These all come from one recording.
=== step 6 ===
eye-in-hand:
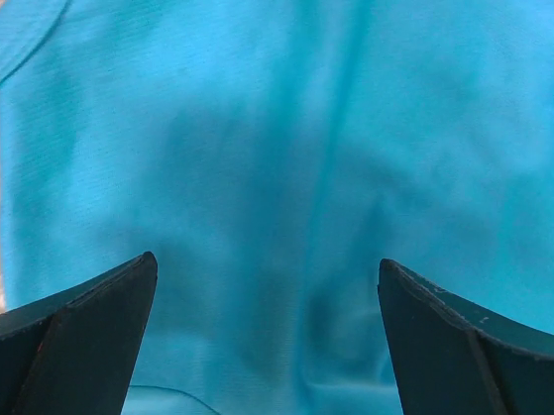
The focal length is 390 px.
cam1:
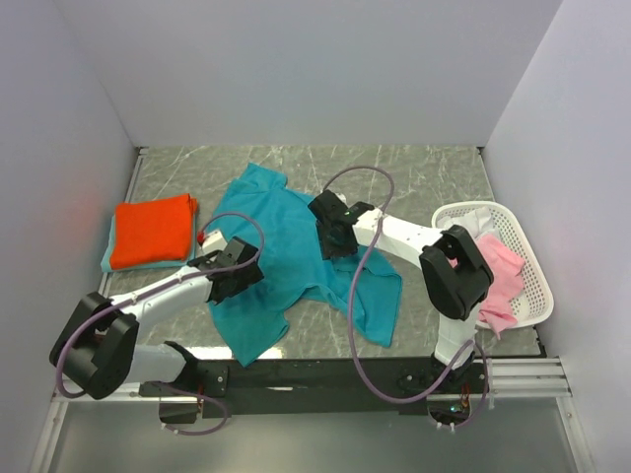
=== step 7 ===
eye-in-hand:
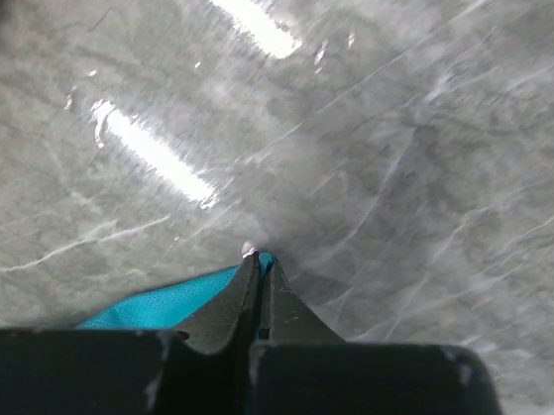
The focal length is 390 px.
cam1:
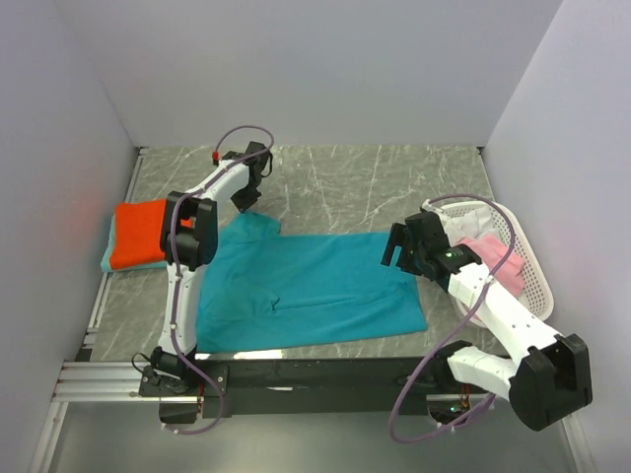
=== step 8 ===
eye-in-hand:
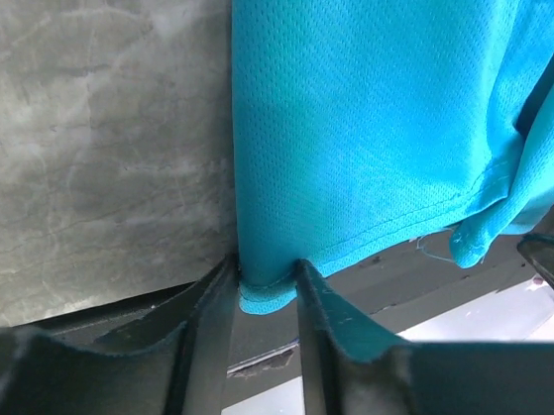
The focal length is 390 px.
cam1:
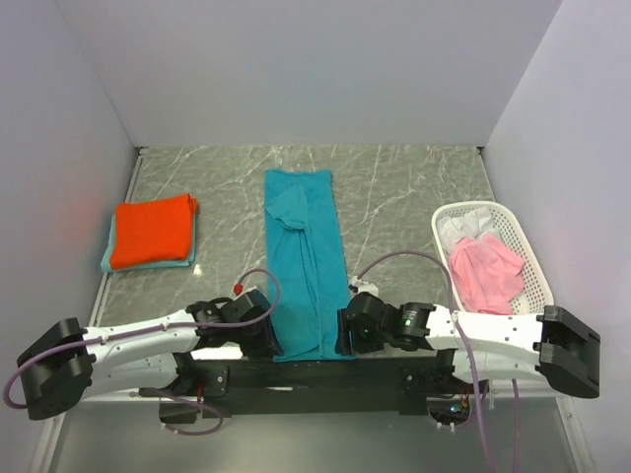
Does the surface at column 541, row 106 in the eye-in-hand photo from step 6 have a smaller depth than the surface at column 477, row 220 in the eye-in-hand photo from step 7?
No
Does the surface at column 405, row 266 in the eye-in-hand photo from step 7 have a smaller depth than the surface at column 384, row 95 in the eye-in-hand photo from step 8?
No
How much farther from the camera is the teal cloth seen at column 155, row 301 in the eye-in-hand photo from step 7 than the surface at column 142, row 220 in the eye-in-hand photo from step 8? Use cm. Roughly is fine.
4 cm
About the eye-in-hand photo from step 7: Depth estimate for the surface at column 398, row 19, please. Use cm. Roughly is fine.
12 cm
